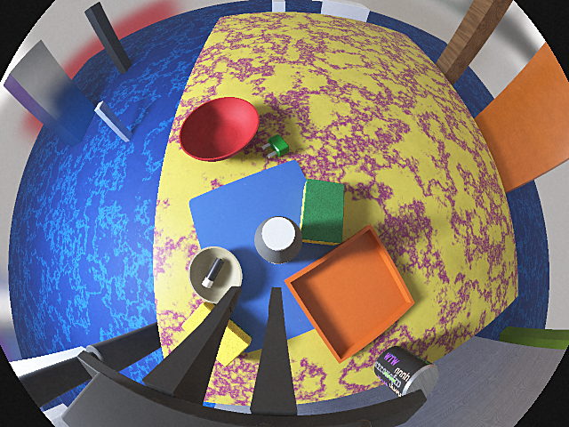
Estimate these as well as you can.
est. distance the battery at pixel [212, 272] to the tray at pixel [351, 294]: 226 millimetres
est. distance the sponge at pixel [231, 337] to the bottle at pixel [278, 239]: 185 millimetres
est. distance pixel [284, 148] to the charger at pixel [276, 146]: 15 millimetres
